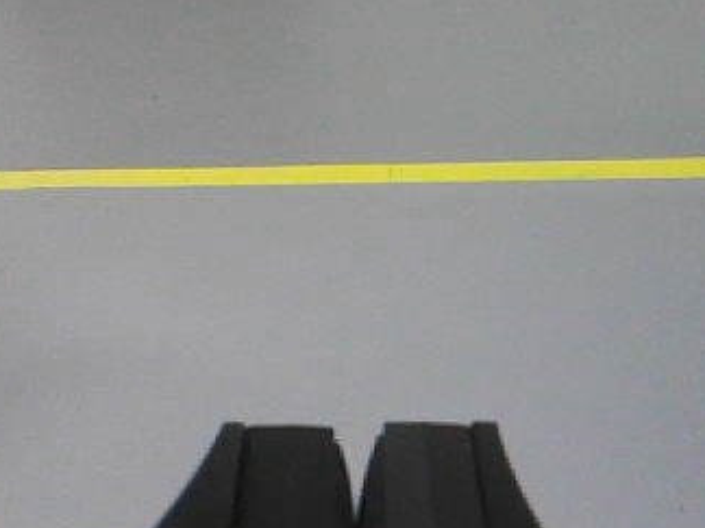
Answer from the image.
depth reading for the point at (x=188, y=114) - 6.5 ft
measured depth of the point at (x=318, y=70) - 6.8 ft
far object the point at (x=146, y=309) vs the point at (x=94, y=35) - the point at (x=94, y=35)
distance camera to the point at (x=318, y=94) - 6.5 ft
